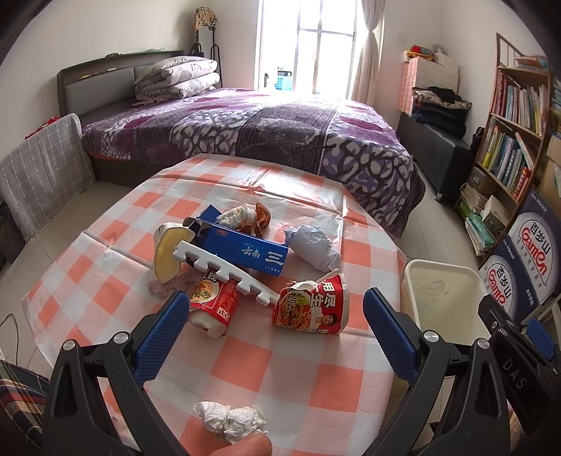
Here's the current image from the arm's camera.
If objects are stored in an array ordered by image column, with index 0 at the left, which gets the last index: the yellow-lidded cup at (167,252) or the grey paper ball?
the grey paper ball

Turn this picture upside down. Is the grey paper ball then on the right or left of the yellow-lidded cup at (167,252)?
left

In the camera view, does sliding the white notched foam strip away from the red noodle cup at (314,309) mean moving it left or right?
left

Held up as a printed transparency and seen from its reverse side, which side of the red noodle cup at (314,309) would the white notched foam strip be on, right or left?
right

